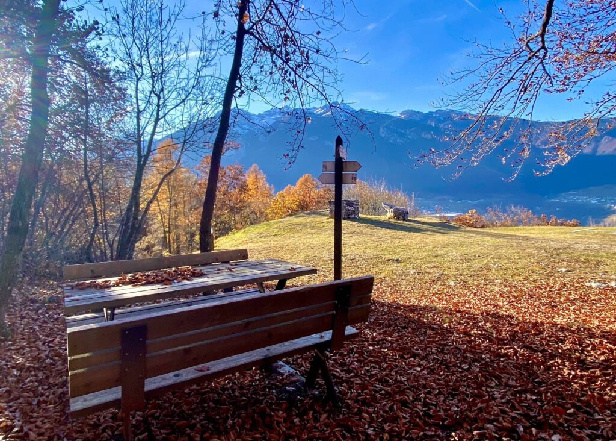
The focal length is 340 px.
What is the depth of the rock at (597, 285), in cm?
614.3
